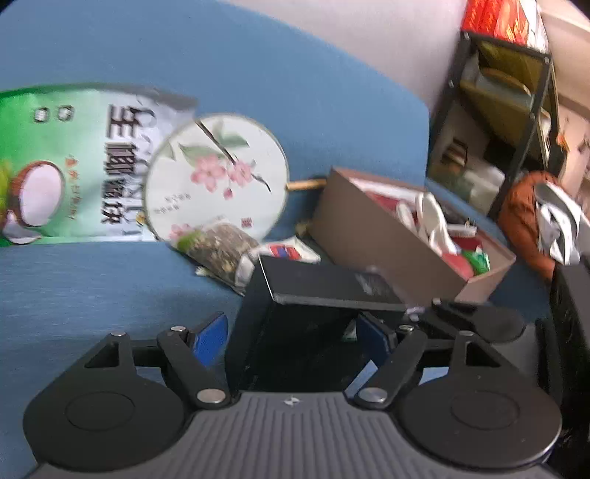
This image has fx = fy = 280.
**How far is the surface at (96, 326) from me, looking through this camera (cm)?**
17.7 cm

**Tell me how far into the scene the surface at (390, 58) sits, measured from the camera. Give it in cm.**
49.6 cm

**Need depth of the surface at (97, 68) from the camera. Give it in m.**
0.200 m

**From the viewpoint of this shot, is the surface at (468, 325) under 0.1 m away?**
no

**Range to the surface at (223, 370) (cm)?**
18.2 cm

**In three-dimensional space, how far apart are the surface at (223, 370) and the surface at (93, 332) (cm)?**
11.1 cm

